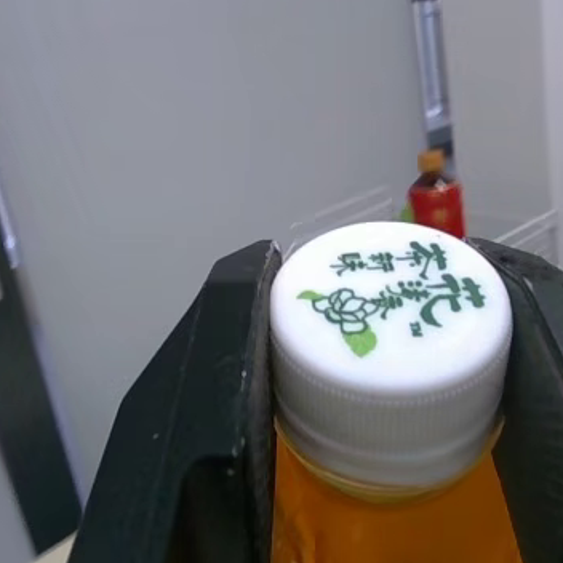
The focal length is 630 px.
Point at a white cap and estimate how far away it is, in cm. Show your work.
Position in the image: (391, 312)
Edge pixels: (391, 223), (391, 485)
Size in the image = 485 - 223 = 262 px
True size ≈ 3.4 cm
Depth = focal length × true size / size in the image = 630 × 3.4 / 262 = 8.2 cm
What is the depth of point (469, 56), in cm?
97.4
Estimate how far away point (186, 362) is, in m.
0.067
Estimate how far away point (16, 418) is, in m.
0.702
